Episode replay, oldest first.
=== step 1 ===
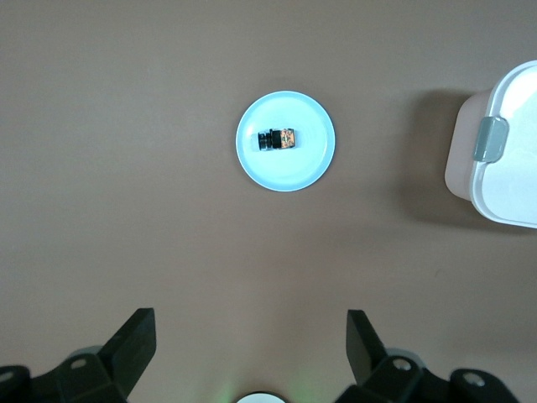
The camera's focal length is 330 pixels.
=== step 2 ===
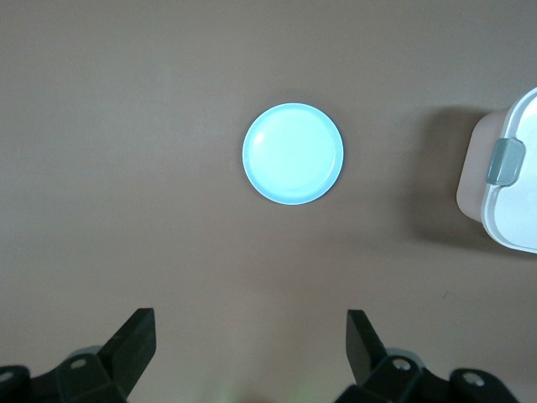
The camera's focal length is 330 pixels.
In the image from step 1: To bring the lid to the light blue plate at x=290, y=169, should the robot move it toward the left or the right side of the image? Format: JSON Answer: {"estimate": "left"}
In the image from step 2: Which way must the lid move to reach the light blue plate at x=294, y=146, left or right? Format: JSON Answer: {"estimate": "left"}
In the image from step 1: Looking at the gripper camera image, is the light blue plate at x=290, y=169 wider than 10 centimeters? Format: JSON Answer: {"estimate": true}
